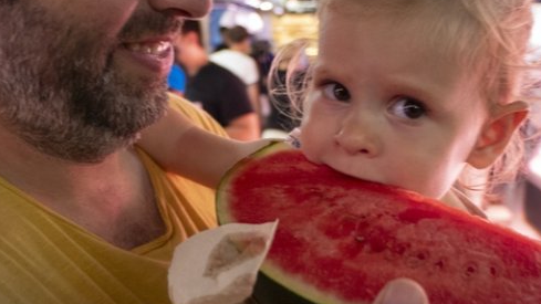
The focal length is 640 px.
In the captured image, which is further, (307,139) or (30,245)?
(307,139)

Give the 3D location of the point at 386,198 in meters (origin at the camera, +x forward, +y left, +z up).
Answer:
(1.05, -0.18, -0.07)

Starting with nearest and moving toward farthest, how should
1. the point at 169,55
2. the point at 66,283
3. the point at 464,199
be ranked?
the point at 66,283, the point at 169,55, the point at 464,199

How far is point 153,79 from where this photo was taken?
3.53ft

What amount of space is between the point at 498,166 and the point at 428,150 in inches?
24.2

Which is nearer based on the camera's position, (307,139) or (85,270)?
(85,270)

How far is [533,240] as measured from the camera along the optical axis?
3.30ft

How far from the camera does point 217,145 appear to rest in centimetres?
134

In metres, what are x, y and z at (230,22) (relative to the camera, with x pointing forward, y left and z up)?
(11.21, 0.72, 2.32)

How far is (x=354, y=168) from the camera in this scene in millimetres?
1120

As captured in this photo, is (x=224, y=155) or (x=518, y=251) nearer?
(x=518, y=251)

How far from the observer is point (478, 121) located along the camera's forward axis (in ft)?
4.13

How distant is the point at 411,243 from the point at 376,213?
8 centimetres

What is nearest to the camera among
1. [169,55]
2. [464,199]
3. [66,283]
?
[66,283]

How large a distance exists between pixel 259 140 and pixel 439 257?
1.75 ft

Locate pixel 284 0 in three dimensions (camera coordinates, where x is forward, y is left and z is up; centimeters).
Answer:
(2098, -45, 507)

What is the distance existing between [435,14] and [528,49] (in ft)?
1.23

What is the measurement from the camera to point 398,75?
3.68 feet

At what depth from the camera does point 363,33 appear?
116 cm

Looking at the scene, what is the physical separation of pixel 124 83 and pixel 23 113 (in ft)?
0.58

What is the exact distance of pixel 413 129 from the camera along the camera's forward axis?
1.13 m

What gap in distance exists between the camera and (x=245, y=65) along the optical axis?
5409 millimetres

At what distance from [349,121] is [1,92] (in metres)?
0.59
